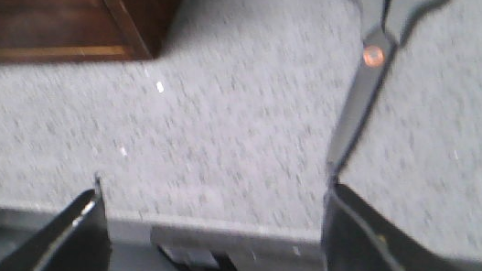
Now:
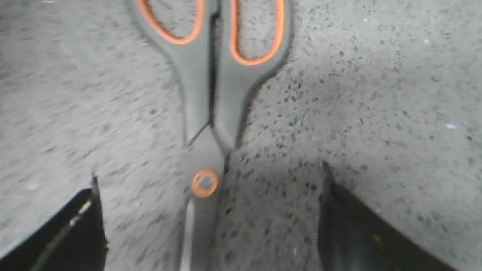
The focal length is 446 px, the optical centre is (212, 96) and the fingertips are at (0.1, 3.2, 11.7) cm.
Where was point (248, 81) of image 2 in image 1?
[414, 3]
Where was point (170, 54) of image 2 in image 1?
out of view
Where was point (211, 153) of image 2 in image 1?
[380, 40]
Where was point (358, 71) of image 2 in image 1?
out of view
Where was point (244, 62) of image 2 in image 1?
out of view
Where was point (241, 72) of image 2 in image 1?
[409, 1]
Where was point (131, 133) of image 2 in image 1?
[322, 39]
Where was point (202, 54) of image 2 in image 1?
out of view
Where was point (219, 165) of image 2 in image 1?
[386, 48]
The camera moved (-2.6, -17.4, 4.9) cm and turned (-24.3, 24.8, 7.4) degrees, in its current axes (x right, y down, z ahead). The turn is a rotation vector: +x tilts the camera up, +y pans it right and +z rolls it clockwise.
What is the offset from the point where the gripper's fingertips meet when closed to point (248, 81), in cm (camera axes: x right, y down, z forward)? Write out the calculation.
Same point in image 1: (414, 3)
Lens distortion: small
Without the rotation = (414, 3) rotated by (24.3, -24.8, -7.4) degrees = (197, -226)
Disparity in y = -226 - 81 = -307 px
Pixels from centre = -226 - 96 = -322 px
Depth = (focal length · move down - pixels from centre · move ahead) / disparity = (446 · (-17.4) - (-322) · 4.9) / (-307) = (-7760.4 - (-1577.8)) / (-307) = -6182.6 / (-307) = 20.1 cm
Right of the camera = (x - centre x) · depth / focal length = (248 - 212) · 20.1 / 446 = 1.6 cm
Down from the camera = (y - centre y) · depth / focal length = (81 - 96) · 20.1 / 446 = -0.7 cm
From the fingertips = (right, down, depth) - fingertips = (1.6, -0.7, 20.1) - (0.1, 3.2, 11.7) = (1.5, -3.9, 8.4) cm
Between the fingers? no
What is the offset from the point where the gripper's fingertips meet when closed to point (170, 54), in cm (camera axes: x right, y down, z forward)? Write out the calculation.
Same point in image 1: out of view, so can't triangulate
Estimated depth ≈ 20.4 cm
Right of the camera = (x - centre x) · depth / focal length = (170 - 212) · 20.4 / 446 = -1.9 cm
Down from the camera = (y - centre y) · depth / focal length = (54 - 96) · 20.4 / 446 = -1.9 cm
From the fingertips = (right, down, depth) - fingertips = (-1.9, -1.9, 20.4) - (0.1, 3.2, 11.7) = (-2.0, -5.1, 8.7) cm
Between the fingers? no
